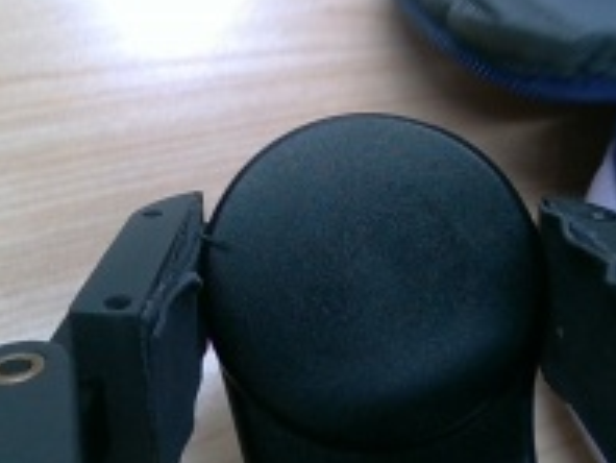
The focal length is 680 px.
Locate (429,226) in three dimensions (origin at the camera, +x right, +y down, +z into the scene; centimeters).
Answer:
(1.6, -0.1, 8.7)

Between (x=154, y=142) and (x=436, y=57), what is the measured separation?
0.09 m

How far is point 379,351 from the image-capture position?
0.268 ft

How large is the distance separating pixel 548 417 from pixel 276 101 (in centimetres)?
10.3

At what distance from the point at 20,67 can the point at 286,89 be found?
0.228 ft

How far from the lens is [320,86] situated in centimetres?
18.8

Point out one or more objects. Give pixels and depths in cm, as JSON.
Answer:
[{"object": "black cylinder", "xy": [367, 333], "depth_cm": 8.3}]

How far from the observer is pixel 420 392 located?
0.265ft

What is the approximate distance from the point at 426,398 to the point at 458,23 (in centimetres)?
11.9

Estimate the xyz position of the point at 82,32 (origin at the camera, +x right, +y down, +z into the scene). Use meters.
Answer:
(-0.061, -0.054, 0.185)

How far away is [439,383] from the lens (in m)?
0.08

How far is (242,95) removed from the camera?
0.599ft

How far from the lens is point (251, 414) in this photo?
84 millimetres

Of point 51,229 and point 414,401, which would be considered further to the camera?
point 51,229

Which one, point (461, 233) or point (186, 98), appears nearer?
point (461, 233)

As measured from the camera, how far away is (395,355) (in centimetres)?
8.2

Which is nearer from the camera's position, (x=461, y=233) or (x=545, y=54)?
(x=461, y=233)

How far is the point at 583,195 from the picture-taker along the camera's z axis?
18.3 cm
